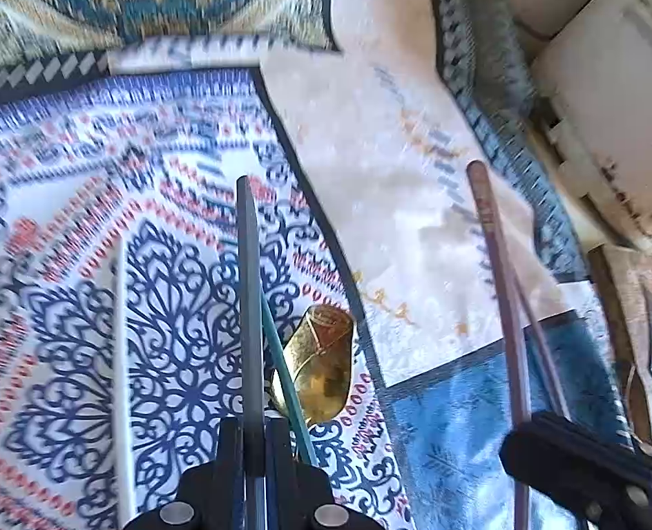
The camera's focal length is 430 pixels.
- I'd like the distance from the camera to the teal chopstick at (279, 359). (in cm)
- 15.6 centimetres
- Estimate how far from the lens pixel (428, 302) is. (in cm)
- 21.0 centimetres
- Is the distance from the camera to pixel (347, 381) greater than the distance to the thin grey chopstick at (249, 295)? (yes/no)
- yes
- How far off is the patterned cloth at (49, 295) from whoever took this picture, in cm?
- 13.7 centimetres
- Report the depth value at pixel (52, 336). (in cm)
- 13.3 centimetres
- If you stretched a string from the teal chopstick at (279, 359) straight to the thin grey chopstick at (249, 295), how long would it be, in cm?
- 3.3 centimetres
